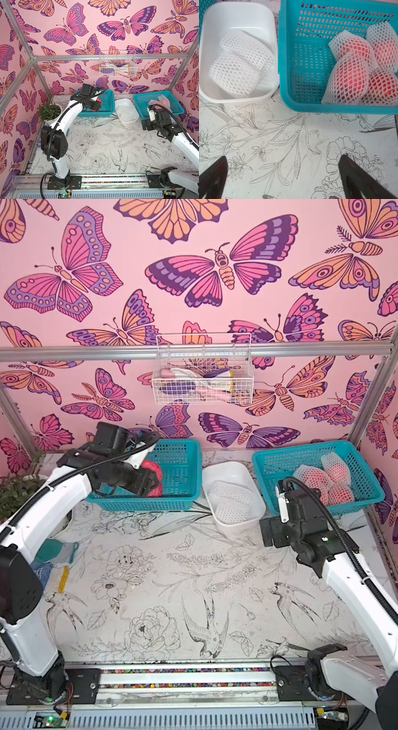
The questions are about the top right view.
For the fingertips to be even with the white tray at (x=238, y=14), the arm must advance 30.6 cm.
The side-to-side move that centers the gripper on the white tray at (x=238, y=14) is 12.5 cm to the left.
